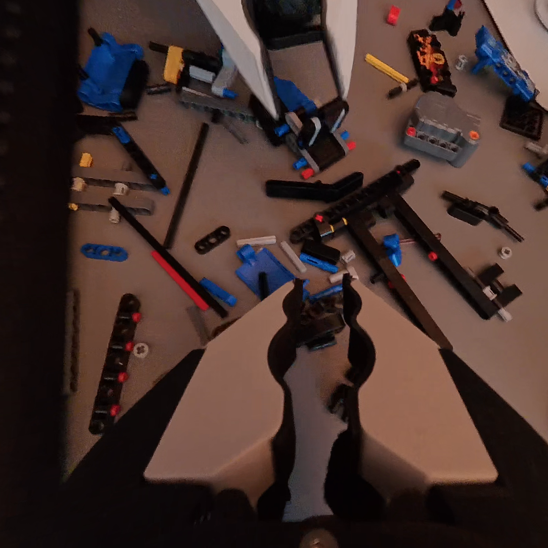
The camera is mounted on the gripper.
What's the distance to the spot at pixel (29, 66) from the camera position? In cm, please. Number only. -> 24.3
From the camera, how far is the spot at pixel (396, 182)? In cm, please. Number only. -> 21.8
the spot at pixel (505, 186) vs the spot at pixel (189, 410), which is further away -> spot at pixel (505, 186)
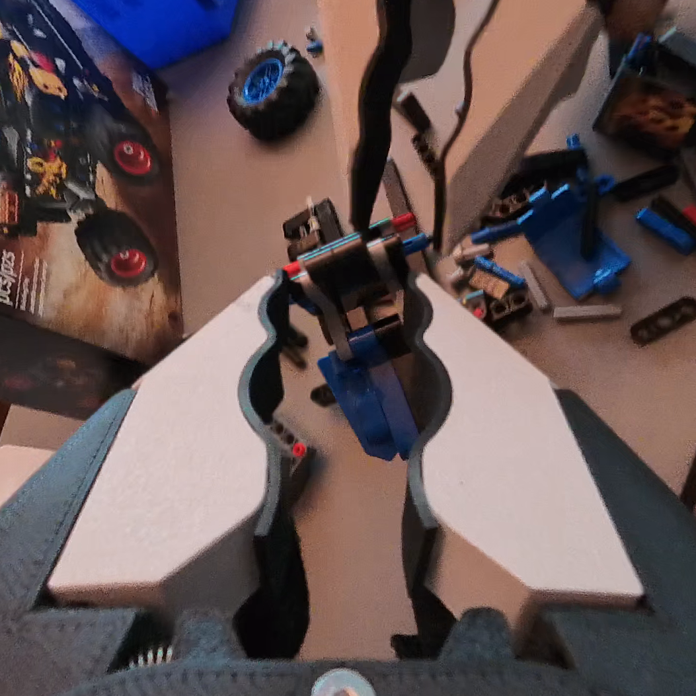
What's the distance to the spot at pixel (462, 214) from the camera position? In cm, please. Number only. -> 14.0
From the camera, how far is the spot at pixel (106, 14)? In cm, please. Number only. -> 37.7
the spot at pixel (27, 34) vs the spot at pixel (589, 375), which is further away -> spot at pixel (27, 34)
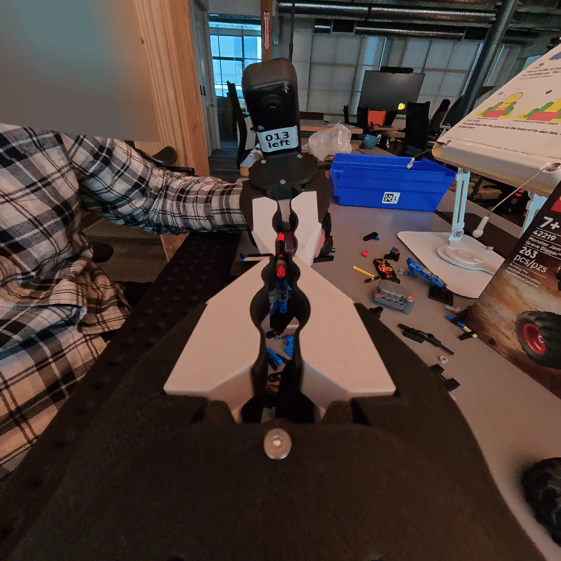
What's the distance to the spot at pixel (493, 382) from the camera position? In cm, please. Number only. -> 24.2
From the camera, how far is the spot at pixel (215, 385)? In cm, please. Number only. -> 6.4
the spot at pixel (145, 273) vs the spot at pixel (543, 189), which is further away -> spot at pixel (145, 273)
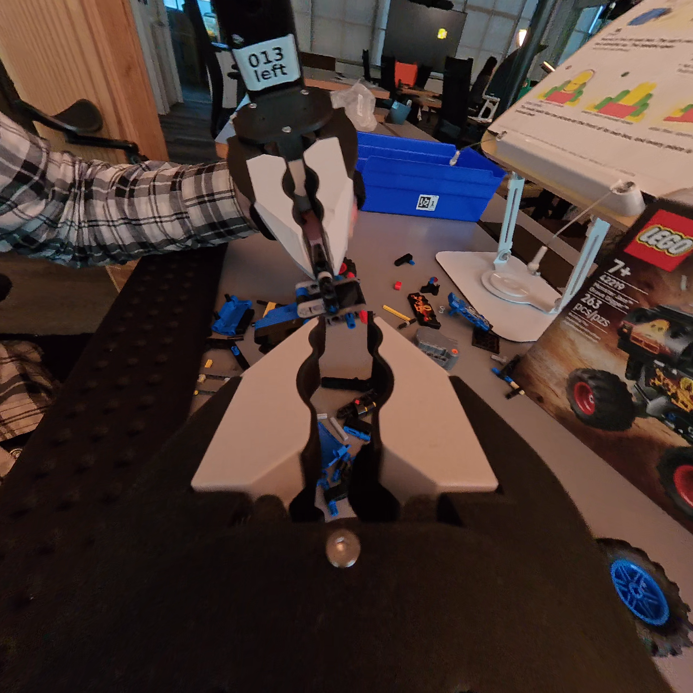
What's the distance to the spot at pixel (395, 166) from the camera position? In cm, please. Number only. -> 53.8
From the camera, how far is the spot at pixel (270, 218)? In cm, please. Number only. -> 17.9
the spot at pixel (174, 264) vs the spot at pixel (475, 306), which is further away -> spot at pixel (475, 306)
